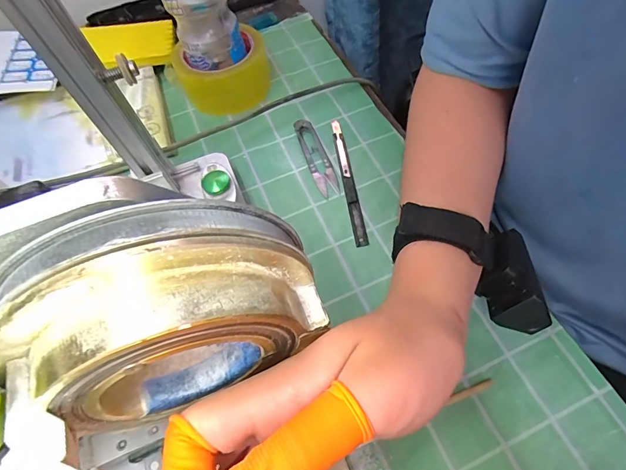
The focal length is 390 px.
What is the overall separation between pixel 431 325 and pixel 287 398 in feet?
0.22

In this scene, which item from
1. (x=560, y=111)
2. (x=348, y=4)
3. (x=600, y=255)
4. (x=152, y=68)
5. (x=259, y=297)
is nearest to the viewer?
(x=259, y=297)

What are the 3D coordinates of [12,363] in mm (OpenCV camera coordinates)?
(-98, 42, 133)

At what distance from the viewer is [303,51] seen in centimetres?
48.7

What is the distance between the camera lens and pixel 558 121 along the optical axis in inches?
9.42

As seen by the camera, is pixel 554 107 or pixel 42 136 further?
pixel 42 136

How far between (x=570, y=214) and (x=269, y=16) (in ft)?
1.48

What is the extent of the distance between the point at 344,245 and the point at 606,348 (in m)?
0.27

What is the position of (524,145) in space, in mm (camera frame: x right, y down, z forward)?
(152, -64, 269)

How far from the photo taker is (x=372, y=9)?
0.53m

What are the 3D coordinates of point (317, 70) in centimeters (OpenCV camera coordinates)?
(0.6, -19.8, 46.7)

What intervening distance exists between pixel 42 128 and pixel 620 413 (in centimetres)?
58.4

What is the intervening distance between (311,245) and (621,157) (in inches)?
9.15

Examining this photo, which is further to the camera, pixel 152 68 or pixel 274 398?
pixel 152 68

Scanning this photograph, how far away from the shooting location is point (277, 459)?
12.8 centimetres

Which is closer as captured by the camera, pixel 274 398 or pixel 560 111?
pixel 274 398

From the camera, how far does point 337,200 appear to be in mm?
368

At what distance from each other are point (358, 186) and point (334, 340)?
23.4 cm

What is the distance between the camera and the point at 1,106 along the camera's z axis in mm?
454

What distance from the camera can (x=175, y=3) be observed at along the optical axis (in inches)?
14.31

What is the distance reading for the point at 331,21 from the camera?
0.60 m

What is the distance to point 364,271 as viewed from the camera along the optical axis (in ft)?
1.07

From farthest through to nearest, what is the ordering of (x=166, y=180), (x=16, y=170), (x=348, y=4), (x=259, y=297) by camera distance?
(x=348, y=4) → (x=16, y=170) → (x=166, y=180) → (x=259, y=297)
